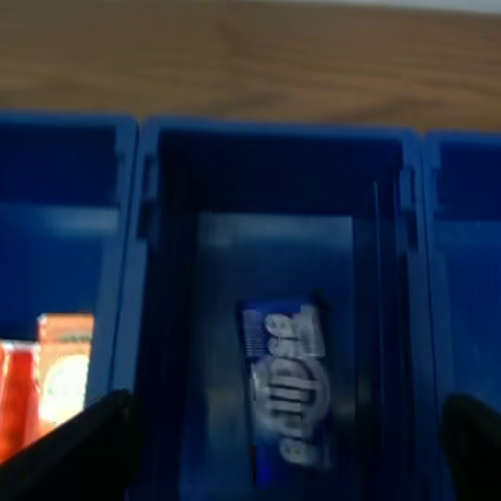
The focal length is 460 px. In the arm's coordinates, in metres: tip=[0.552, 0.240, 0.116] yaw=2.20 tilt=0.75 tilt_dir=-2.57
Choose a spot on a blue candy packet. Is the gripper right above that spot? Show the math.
Blue candy packet: at (288, 383)
Spot straight below the gripper: (286, 384)
Gap right in the picture: about 0.001 m
Gap up in the picture: about 0.000 m
Picture right, in the arm's axes = (cos(yaw), sin(yaw)) = (cos(2.20), sin(2.20)) = (-0.589, 0.808)
Picture up, in the arm's axes = (-sin(yaw), cos(yaw)) = (-0.808, -0.589)
Move = gap right * picture right + gap up * picture up = 0.001 * (-0.589, 0.808) + 0.000 * (-0.808, -0.589) = (-0.001, 0.001) m
Target = tip + move = (0.552, 0.240) + (-0.001, 0.001) = (0.551, 0.241) m
Length of the move = sqrt((-0.001)^2 + 0.001^2) = 0.001 m
Lined up (within 0.02 m)? 0.001 < 0.02, so yes
